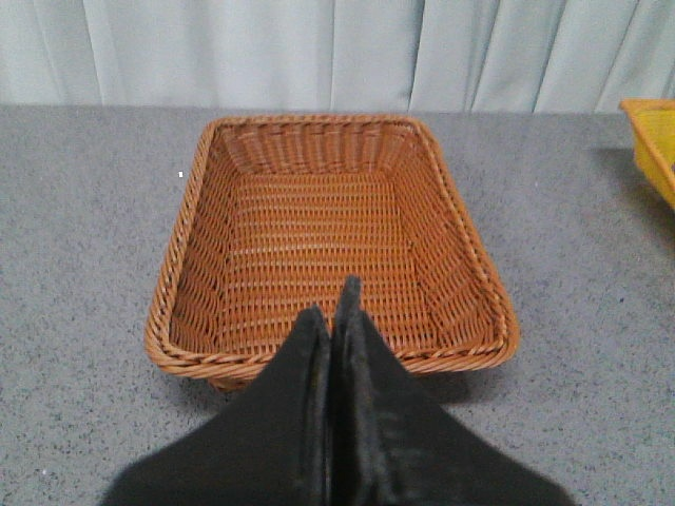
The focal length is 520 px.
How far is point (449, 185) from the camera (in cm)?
48.0
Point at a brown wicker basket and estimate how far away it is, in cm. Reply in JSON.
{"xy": [299, 202], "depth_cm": 54.3}
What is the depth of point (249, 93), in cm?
72.9
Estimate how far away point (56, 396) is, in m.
0.367
